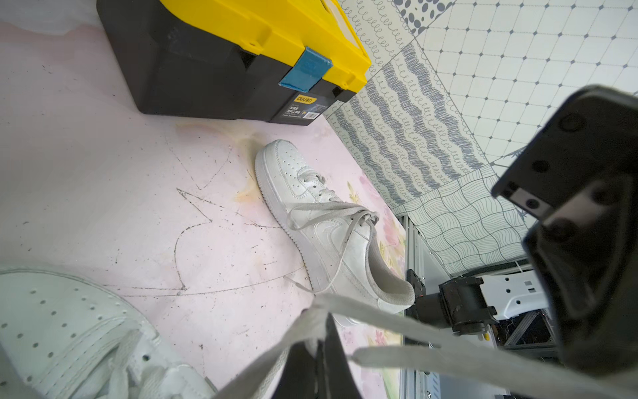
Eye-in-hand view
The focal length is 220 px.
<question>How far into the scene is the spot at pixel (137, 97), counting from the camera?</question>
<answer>About 0.240 meters</answer>
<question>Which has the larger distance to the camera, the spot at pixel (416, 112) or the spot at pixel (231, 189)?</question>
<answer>The spot at pixel (416, 112)</answer>
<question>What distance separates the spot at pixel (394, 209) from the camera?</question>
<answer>About 0.760 meters</answer>
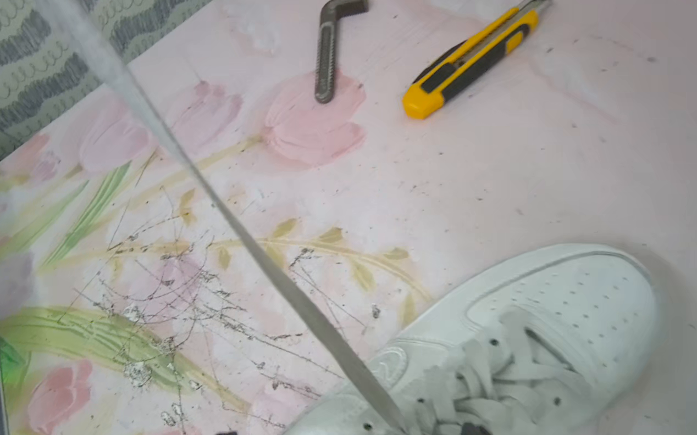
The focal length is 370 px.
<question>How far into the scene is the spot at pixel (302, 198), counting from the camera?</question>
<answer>About 0.332 meters</answer>
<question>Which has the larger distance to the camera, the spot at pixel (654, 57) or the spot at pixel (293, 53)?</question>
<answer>The spot at pixel (293, 53)</answer>
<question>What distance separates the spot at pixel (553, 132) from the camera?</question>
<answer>About 0.298 meters</answer>
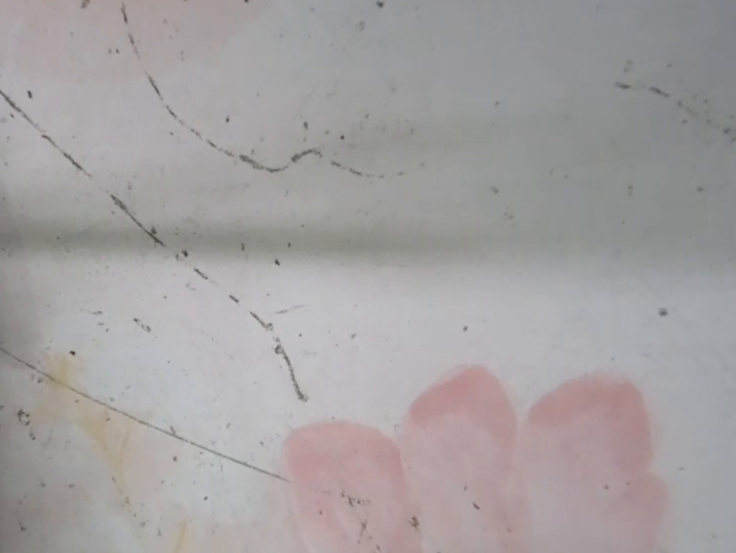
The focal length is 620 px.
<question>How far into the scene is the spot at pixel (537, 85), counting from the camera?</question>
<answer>About 0.172 meters</answer>
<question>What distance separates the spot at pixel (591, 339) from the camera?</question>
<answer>About 0.180 meters</answer>
